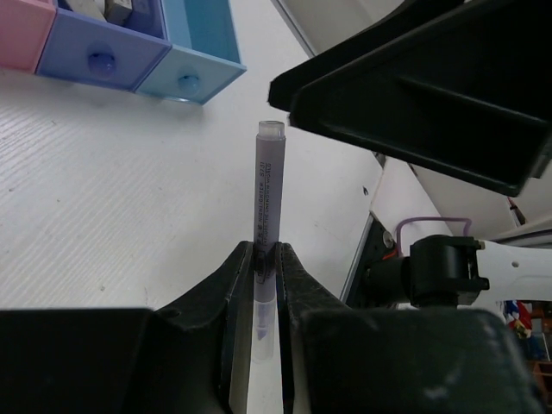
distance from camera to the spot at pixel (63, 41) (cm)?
Roughly 22.3 cm from the viewpoint.

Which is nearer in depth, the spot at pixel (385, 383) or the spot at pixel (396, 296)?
The spot at pixel (385, 383) is nearer.

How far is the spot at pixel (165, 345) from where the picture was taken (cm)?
3.7 cm, roughly.

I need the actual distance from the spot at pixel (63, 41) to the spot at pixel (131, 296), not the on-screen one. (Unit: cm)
Around 18.6 cm, point to point.

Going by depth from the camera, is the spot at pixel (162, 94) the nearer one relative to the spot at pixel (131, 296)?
No.

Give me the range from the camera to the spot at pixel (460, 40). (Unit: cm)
It's 10.5 cm away.

